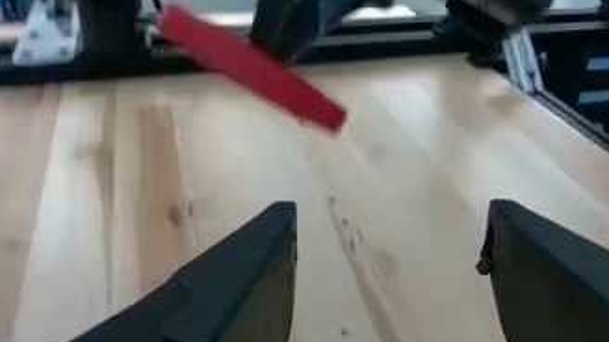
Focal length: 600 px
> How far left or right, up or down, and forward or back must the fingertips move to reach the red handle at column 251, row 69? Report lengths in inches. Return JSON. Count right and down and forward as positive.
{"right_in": -1.7, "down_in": 0.0, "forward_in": 4.4}
